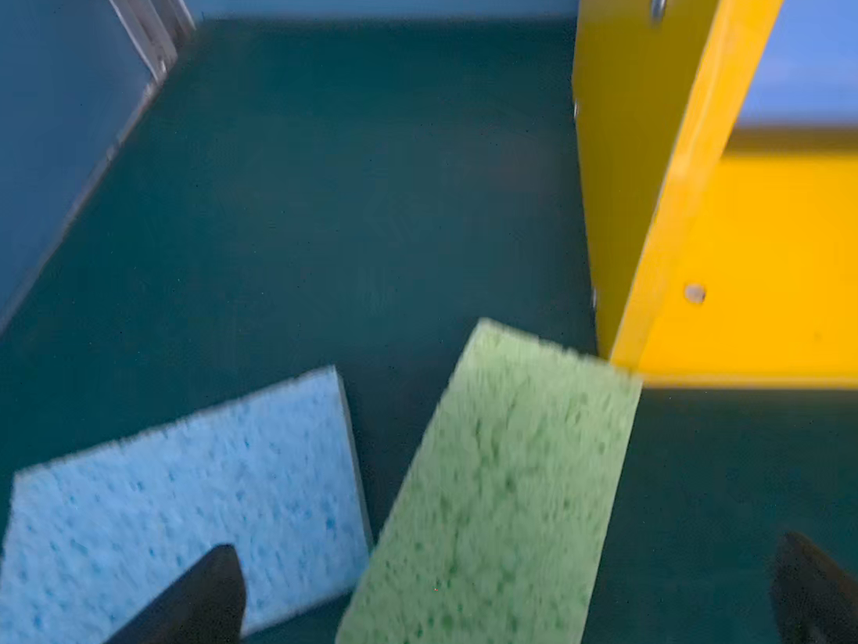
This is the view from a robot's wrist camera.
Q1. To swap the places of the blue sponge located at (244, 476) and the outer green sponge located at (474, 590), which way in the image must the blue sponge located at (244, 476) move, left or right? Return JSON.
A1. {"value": "right"}

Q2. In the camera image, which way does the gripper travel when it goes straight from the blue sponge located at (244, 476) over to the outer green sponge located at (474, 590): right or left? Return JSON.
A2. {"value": "right"}

